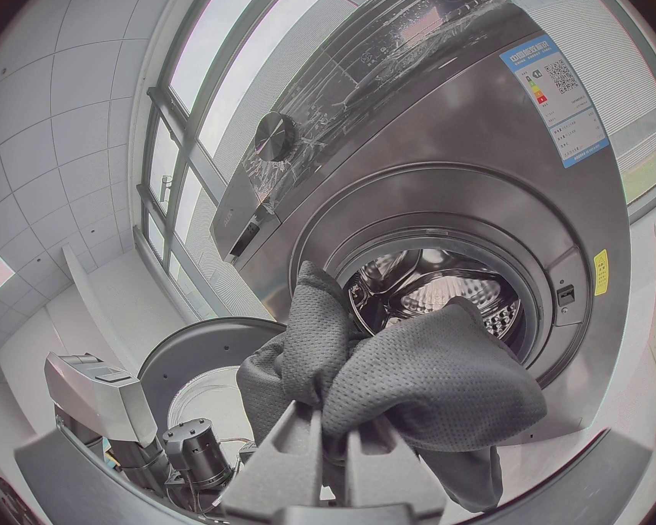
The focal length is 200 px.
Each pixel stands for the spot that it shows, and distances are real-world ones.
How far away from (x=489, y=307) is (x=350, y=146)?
0.55 metres

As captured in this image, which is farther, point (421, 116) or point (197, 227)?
point (197, 227)

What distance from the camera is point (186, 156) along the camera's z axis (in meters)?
1.32

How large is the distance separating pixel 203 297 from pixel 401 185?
117.65 inches

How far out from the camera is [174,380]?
10.12 inches

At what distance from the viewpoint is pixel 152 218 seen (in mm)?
2277

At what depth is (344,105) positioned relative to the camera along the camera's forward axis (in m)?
0.16

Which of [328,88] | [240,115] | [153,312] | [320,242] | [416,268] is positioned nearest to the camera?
[328,88]

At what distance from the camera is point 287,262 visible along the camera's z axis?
0.32m

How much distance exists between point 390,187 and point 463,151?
0.08 meters

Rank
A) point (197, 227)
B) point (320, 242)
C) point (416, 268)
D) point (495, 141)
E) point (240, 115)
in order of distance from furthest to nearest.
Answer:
point (197, 227) > point (240, 115) > point (416, 268) > point (320, 242) > point (495, 141)

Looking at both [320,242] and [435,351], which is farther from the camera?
[320,242]

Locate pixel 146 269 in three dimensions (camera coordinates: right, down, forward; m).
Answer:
(-3.388, 0.089, 2.944)

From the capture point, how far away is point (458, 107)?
0.12 meters

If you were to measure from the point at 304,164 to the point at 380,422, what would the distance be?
23.6 cm

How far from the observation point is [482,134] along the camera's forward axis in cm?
12.5

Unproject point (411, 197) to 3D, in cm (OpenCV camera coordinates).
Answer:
(8.5, -6.7, 19.1)

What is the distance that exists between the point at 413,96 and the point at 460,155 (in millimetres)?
66

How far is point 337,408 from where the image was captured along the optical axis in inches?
2.35

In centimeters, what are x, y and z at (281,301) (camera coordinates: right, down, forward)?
(-9.3, 7.8, 38.9)

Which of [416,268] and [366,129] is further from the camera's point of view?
[416,268]

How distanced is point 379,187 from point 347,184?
0.116 ft

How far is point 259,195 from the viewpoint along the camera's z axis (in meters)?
0.27
